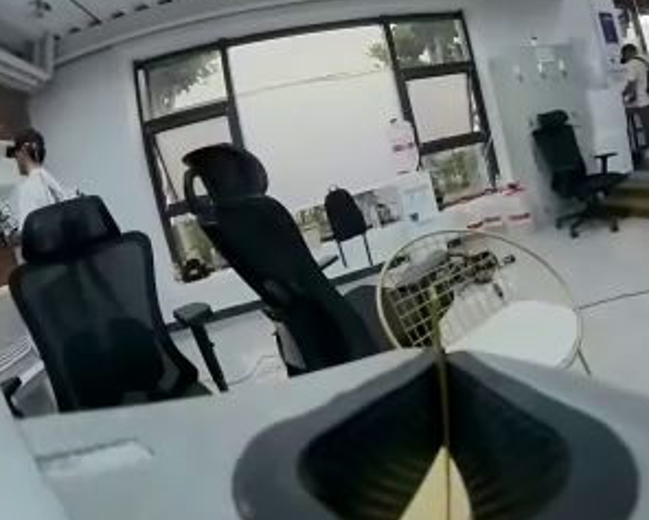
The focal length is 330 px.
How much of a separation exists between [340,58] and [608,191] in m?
3.360

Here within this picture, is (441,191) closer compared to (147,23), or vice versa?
(147,23)

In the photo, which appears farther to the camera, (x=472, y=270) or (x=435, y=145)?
(x=435, y=145)

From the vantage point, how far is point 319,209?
364.1 centimetres

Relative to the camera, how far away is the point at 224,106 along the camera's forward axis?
10.994ft

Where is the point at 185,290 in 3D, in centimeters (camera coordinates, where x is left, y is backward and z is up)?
(140.2, -351.8, -32.7)

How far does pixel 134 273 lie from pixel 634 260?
2823 millimetres

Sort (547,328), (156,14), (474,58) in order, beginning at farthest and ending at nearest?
(474,58) > (156,14) > (547,328)

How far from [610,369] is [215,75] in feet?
13.220

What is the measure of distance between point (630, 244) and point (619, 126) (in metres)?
1.860

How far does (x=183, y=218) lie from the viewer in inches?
142.80

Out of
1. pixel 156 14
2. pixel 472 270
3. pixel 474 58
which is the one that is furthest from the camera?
pixel 474 58

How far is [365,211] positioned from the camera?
3.629m

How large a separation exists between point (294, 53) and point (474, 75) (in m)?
2.116

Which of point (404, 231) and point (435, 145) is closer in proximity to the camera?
point (404, 231)

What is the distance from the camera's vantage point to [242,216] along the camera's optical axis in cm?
83.1

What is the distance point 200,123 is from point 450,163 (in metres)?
2.813

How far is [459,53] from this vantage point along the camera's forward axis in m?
3.241

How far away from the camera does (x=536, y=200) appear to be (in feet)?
9.349

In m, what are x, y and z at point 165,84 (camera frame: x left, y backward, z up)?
(1.788, -3.303, 1.736)

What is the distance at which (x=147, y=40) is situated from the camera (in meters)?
3.047

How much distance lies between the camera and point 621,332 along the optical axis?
3.979 feet

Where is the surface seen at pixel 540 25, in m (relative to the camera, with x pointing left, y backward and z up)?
(-2.569, -2.910, 2.961)
